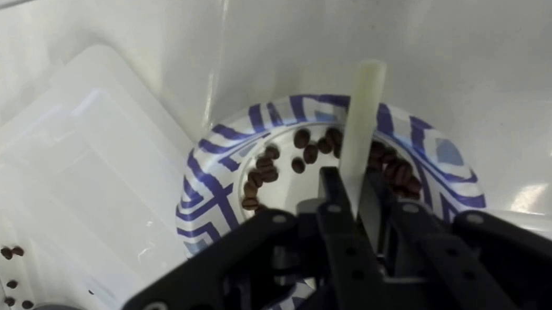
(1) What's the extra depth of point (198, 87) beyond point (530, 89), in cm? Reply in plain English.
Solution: The gap is 3.6 cm.
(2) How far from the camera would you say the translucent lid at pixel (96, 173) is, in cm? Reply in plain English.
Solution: 25.9 cm.
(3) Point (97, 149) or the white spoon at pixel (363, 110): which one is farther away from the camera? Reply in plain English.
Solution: Point (97, 149) is more distant.
